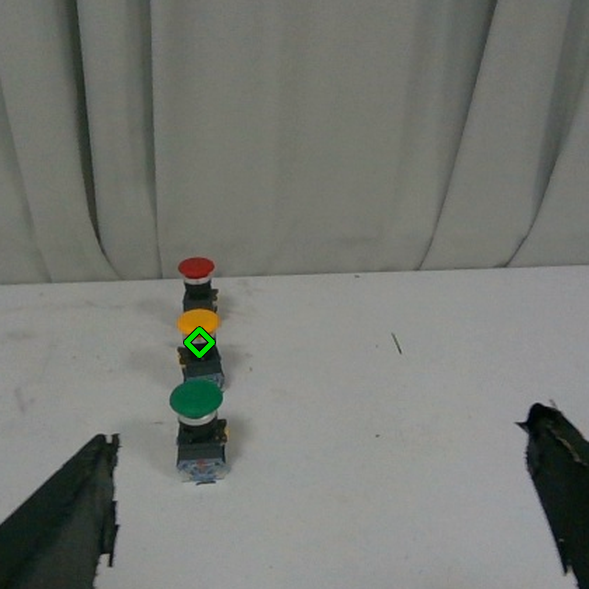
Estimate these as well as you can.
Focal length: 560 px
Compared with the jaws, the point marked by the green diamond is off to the left.
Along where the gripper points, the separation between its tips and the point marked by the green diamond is 0.33 m.
